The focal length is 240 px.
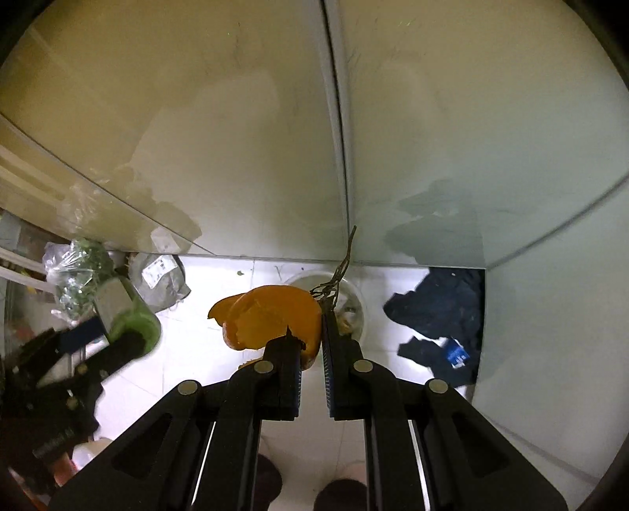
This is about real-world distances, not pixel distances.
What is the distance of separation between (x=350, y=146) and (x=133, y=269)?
2.633 ft

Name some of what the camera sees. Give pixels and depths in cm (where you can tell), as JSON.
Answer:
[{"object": "clear round container", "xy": [354, 303]}, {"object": "small blue packet", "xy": [456, 352], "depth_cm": 47.3}, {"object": "thin dry stem", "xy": [340, 271]}]

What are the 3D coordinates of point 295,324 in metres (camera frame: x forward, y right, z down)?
(0.102, -0.005, 0.027)

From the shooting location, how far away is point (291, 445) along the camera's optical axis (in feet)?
1.542

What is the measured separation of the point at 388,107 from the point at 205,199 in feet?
0.824

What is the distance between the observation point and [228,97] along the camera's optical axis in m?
0.131

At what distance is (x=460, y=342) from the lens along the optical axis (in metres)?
0.478

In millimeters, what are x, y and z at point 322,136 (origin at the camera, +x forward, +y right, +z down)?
(169, 11, -95)

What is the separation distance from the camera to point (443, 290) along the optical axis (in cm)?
52.8

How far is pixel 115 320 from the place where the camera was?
0.089 m

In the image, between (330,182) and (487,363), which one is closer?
(330,182)

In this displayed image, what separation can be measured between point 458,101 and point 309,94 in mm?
97

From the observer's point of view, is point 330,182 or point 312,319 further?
point 330,182

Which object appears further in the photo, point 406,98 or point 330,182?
point 330,182

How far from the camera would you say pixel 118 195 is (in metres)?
0.280

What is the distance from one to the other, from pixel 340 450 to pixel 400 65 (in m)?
0.665

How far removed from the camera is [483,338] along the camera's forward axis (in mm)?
446

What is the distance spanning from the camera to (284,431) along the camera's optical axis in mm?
484
